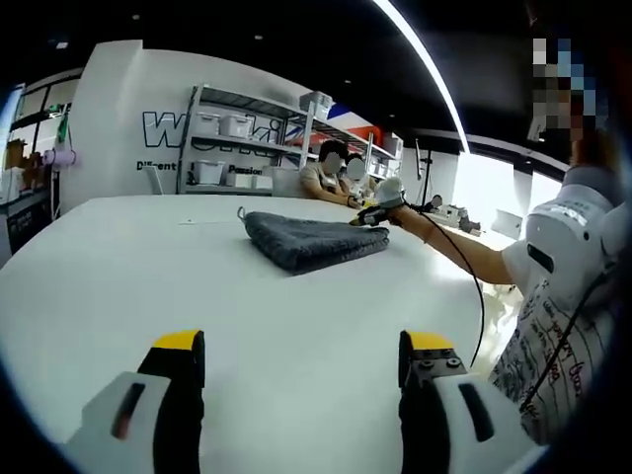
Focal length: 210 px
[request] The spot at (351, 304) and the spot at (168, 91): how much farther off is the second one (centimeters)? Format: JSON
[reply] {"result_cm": 140.6}
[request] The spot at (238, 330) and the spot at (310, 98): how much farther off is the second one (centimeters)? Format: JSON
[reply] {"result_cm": 251.8}
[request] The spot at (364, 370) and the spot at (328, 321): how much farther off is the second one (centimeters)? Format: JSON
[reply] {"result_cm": 6.2}
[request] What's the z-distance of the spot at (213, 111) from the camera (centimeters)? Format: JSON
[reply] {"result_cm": 216.9}
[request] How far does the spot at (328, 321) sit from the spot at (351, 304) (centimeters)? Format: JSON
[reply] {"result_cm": 4.9}
